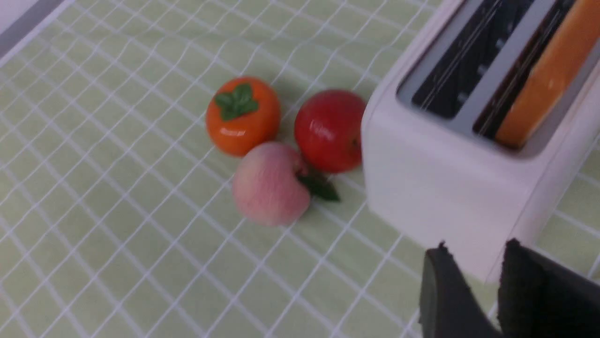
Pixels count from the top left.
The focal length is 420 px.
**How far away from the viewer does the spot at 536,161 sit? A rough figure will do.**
10 inches

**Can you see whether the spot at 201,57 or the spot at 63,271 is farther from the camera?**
the spot at 201,57

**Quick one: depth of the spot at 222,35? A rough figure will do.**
24 inches

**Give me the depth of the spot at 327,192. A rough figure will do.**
18 inches

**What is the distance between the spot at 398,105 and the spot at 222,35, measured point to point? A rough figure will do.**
16 inches

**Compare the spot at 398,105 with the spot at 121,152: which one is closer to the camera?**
the spot at 398,105

